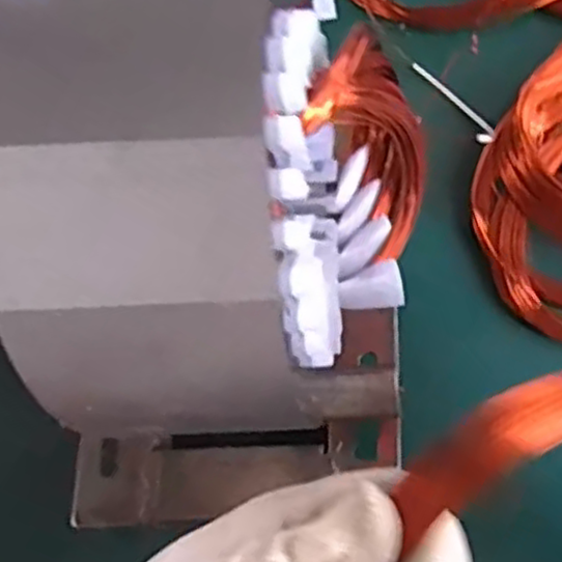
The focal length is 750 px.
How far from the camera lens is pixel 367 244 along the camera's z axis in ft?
0.98

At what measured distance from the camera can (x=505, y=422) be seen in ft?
0.55

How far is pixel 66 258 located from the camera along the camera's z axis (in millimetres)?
196

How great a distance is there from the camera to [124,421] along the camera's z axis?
0.792 ft

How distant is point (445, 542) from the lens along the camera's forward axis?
161 millimetres

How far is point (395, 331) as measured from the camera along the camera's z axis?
0.32 m

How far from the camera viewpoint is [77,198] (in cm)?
19.2

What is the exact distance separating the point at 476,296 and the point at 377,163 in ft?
0.28

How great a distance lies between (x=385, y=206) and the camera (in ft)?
0.99

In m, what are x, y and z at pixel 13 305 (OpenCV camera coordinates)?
(-0.063, 0.007, 0.200)

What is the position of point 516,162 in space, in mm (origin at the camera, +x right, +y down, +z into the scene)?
(117, -58, 359)

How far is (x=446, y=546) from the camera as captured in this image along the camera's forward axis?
0.530ft

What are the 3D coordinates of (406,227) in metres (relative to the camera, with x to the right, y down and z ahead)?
(0.052, -0.021, 0.298)
